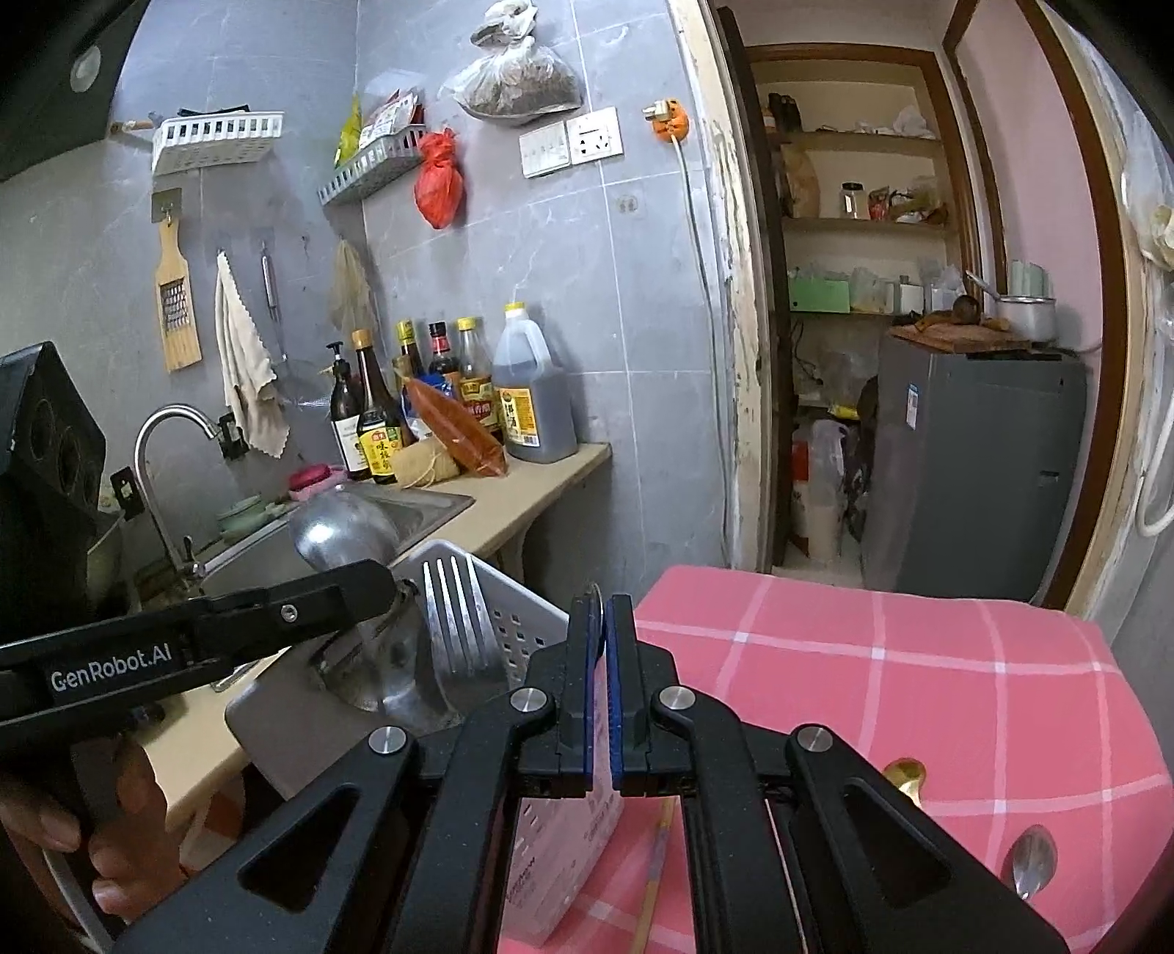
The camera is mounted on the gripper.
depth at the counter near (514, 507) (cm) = 57.8
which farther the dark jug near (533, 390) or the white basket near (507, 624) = dark jug
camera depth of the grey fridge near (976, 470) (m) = 0.732
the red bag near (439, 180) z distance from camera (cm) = 58.9
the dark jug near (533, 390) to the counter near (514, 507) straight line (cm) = 18.6
